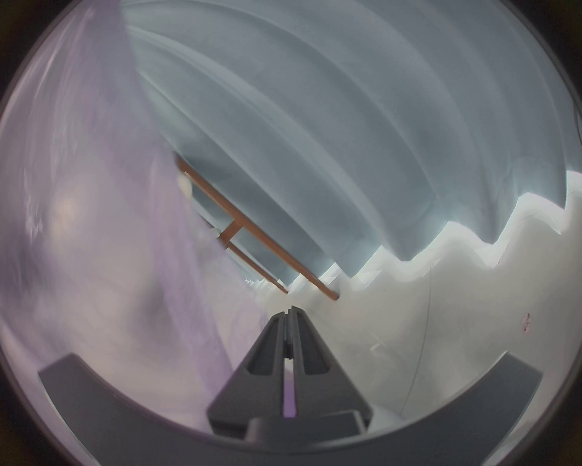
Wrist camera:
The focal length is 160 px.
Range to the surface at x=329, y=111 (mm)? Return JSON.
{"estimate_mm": 255}
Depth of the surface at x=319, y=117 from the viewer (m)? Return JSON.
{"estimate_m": 0.259}
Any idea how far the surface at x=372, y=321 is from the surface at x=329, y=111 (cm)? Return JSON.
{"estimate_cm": 44.3}
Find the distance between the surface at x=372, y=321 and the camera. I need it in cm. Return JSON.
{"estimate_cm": 29.2}
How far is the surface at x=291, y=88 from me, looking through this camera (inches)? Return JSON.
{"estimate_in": 9.1}
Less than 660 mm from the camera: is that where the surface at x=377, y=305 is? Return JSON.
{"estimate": true}
